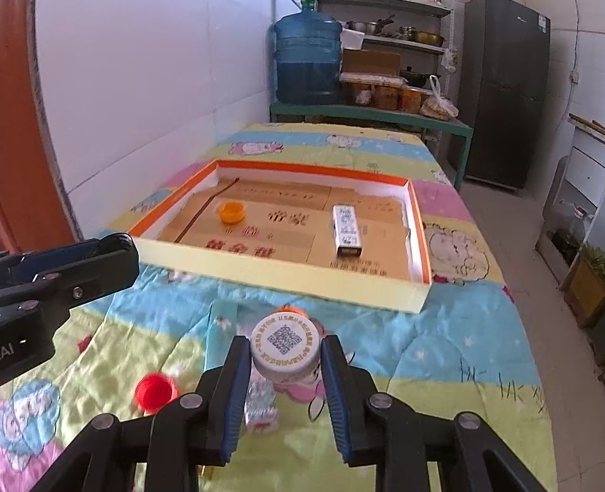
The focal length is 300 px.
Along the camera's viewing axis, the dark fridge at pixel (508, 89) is 148.5 centimeters out.
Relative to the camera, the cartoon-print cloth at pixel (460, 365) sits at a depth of 19.8 centimeters.
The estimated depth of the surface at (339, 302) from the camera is 25.1 centimeters.
